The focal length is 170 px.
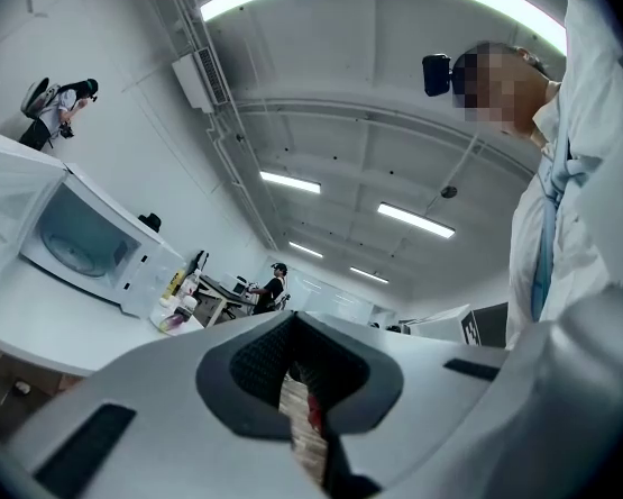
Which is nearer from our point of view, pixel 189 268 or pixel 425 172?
pixel 425 172

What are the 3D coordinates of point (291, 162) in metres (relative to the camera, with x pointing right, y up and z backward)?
(-0.405, 1.838, -3.284)

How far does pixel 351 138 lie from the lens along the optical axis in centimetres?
231.8

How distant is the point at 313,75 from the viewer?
149.6 centimetres

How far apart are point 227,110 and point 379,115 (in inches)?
96.69

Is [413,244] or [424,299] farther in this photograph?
[424,299]

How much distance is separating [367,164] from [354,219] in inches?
66.12

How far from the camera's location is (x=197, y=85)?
144.1 centimetres

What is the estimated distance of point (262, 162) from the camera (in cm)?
359.1

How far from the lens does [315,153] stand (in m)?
2.86

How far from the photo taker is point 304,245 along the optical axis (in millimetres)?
6091

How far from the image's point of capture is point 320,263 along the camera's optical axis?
6160 mm

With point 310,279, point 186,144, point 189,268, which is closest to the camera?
point 186,144

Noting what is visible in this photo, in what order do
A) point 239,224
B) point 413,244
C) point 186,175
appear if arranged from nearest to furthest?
point 186,175 → point 413,244 → point 239,224

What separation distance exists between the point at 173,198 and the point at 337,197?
3.37 meters

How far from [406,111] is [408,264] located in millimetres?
4274

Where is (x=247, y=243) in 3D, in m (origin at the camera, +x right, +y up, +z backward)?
(-2.044, 0.179, -5.193)

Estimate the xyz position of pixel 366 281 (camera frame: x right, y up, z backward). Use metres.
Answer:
(1.936, -1.138, -5.913)

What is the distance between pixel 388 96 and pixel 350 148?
1097 mm

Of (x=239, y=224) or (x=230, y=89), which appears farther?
(x=239, y=224)

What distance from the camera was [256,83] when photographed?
1753 mm

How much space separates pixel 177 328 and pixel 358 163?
3.13m

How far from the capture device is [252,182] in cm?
369.7
